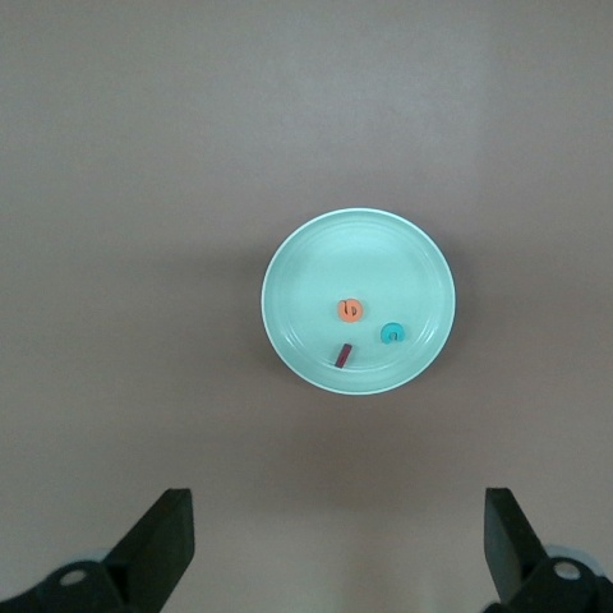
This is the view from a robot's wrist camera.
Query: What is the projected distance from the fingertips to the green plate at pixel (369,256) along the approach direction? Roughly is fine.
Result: 36 centimeters.
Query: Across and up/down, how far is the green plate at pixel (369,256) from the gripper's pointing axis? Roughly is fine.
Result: Right 1 centimeter and up 9 centimeters.
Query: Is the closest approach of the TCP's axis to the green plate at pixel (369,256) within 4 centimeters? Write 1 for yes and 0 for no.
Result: 0
